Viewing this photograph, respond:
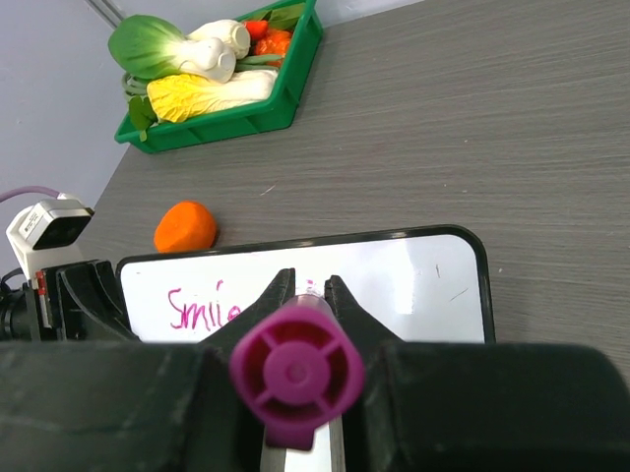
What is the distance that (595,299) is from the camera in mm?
289

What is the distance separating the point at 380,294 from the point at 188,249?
317 millimetres

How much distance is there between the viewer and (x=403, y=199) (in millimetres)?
413

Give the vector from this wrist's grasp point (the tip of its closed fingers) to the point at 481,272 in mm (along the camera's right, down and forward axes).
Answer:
(93, 2, 61)

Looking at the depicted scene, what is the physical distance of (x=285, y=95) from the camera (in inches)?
21.00

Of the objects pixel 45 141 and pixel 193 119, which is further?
pixel 45 141

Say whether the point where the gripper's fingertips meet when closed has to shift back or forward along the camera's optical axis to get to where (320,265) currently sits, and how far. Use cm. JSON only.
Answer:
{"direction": "forward", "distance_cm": 10.1}

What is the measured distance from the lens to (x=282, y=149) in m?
0.545

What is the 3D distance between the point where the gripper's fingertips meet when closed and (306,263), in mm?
105

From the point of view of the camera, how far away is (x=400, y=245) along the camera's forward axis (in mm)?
227

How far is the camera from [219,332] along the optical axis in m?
0.088

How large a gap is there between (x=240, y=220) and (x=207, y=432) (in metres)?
0.485

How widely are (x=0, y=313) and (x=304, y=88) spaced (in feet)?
1.528

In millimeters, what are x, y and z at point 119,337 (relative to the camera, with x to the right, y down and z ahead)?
(-169, 88, 328)

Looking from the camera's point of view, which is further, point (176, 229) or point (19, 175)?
point (19, 175)

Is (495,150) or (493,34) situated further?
(493,34)

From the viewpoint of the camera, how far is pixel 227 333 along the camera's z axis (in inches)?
3.39

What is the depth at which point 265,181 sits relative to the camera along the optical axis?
0.530 m

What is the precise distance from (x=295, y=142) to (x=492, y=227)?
29.4 centimetres

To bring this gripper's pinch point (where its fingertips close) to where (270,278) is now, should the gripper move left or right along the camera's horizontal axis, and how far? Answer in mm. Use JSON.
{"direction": "left", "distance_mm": 29}

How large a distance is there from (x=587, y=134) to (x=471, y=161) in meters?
0.102

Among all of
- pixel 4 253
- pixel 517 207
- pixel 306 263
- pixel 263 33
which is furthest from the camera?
pixel 4 253

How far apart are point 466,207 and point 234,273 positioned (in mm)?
231

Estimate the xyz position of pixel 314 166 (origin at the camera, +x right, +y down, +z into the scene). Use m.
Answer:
(-0.003, -0.089, 0.498)

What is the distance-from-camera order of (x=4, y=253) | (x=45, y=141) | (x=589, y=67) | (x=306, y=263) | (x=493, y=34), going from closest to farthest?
(x=306, y=263) → (x=589, y=67) → (x=493, y=34) → (x=4, y=253) → (x=45, y=141)

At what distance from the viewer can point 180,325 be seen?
31.2 cm

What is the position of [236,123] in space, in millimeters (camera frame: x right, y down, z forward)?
(-117, -165, 566)
